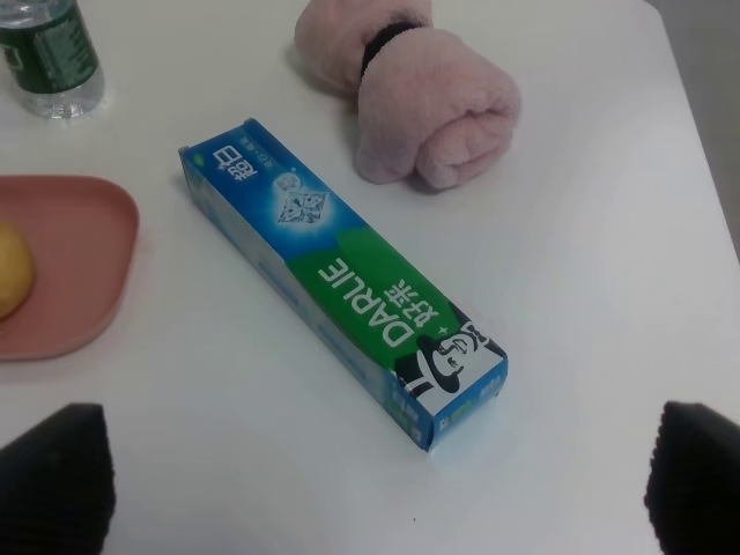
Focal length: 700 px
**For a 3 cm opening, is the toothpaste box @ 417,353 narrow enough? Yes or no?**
No.

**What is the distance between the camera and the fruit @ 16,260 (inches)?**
The fruit @ 16,260 sits about 16.0 in away.

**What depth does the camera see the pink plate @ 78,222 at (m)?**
Its depth is about 0.461 m.

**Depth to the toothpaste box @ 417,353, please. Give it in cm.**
Roughly 37.2 cm.

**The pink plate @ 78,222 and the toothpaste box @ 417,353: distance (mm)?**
Around 245 mm, point to point.

